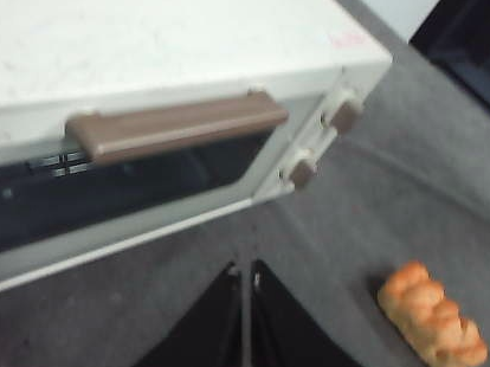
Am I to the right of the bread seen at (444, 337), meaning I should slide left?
No
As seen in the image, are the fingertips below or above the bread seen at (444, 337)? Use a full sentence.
The fingertips appear above the bread seen at (444, 337) in the image.
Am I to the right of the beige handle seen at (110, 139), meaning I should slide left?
Yes
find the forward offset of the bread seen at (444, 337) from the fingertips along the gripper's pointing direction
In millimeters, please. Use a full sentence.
Ignoring sideways offset, the bread seen at (444, 337) is ahead of the fingertips along the approach axis by 282 millimeters.
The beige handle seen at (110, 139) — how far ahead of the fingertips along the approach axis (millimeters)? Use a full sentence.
To be level with the beige handle seen at (110, 139), the gripper must still advance 139 millimeters.
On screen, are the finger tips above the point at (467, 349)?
Yes.
